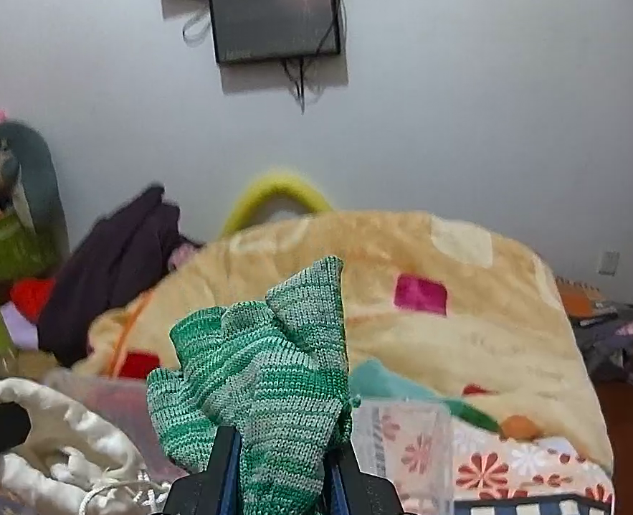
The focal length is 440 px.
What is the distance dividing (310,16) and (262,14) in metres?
0.146

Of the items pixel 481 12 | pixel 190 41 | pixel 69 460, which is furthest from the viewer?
pixel 190 41

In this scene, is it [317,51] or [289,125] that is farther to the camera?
[289,125]

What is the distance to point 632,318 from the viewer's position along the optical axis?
1161 mm

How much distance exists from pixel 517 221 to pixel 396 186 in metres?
0.464

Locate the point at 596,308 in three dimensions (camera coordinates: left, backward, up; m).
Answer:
(-0.919, -1.239, -0.122)

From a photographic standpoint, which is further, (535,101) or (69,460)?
(535,101)

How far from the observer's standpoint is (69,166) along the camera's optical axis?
1.563 meters

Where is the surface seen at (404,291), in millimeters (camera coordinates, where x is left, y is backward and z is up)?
(-138, -683, -51)

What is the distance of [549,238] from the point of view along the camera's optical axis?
1506mm

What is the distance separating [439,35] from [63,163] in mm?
1468

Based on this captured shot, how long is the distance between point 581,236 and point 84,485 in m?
1.750

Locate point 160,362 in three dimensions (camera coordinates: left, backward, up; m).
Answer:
(0.226, -0.602, -0.149)

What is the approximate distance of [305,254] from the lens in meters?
0.761

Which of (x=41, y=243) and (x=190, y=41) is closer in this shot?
(x=190, y=41)

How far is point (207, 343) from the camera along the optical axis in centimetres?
13.3

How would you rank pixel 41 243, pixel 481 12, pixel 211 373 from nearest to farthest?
pixel 211 373 → pixel 481 12 → pixel 41 243

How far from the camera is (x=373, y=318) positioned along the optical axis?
62.1 cm

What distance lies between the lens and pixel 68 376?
0.258m

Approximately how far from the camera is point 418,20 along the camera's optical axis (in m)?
1.276

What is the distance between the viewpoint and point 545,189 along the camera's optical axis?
4.719 feet

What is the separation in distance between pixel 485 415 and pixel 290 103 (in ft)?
4.151

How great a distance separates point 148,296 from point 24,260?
1.051m
